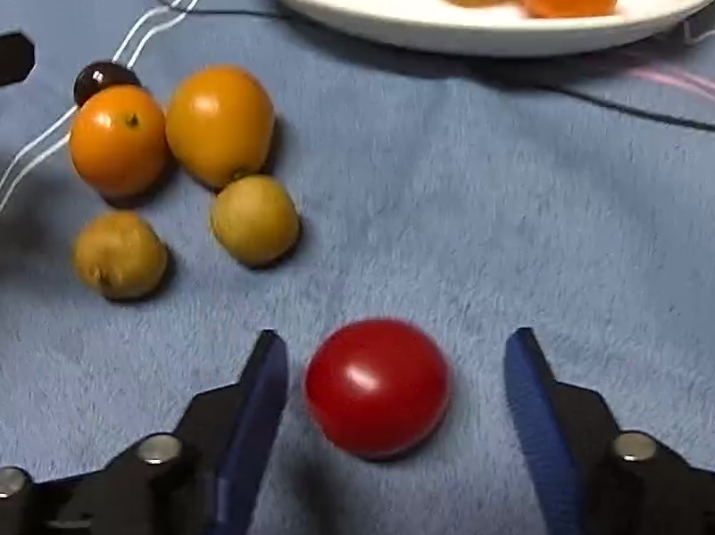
A gripper closing on the pale yellow fruit at <254, 223> needs an opening of about 2.6cm.
From the camera's viewpoint, the closer of the red fruit at <373, 384> and the pale yellow fruit at <254, 223> is the red fruit.
